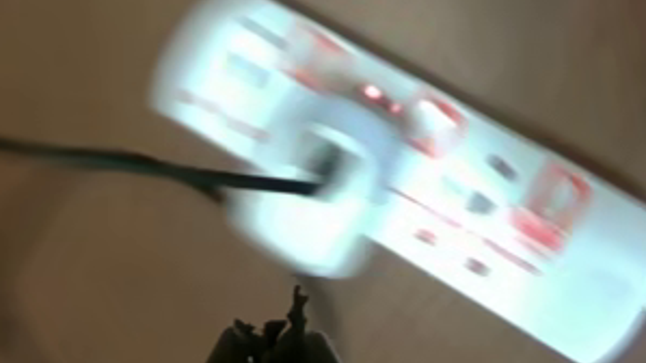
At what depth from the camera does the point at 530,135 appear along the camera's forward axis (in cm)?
28.0

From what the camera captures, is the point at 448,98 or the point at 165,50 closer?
the point at 448,98

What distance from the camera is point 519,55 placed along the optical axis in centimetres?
27.3

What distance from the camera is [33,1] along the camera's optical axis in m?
0.32

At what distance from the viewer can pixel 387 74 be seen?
26.7 centimetres

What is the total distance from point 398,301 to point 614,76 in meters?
0.13

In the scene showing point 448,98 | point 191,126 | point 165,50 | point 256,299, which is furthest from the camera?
point 256,299

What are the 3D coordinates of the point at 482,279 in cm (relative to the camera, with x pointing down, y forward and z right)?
(3.7, 27.7, 6.1)

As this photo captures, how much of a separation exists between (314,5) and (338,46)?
0.03 m

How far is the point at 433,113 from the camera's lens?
0.27 meters

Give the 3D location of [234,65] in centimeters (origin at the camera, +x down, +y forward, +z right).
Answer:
(-4.7, 27.7, -3.6)

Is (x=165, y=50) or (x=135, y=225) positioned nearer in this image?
(x=165, y=50)

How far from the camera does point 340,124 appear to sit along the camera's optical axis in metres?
0.26

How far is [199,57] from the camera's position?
28.0 cm

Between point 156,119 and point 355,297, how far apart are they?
12.0 centimetres

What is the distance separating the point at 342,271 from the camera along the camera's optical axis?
12.43 inches

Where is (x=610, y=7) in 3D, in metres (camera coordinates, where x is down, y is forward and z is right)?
(-0.065, 0.261, 0.107)

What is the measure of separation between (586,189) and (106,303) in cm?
22.9

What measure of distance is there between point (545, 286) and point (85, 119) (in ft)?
0.70

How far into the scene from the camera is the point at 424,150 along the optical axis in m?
0.27

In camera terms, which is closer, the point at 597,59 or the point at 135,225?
the point at 597,59

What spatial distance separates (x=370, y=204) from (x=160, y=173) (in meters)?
0.11

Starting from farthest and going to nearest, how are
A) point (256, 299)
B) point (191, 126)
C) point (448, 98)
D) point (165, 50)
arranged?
point (256, 299), point (165, 50), point (191, 126), point (448, 98)
